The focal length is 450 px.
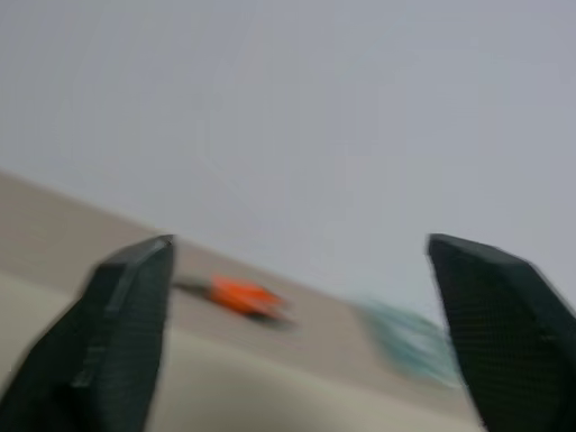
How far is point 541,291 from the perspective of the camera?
73 mm

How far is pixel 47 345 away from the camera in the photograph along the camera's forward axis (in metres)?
0.063

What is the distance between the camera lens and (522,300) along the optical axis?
72 millimetres

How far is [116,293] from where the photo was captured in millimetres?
69

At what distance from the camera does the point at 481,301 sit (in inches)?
3.25

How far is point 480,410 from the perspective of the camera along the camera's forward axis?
0.081 metres

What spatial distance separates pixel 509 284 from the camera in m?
0.075

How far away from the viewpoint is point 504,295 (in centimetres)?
7.5

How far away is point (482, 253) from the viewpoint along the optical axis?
8.6cm
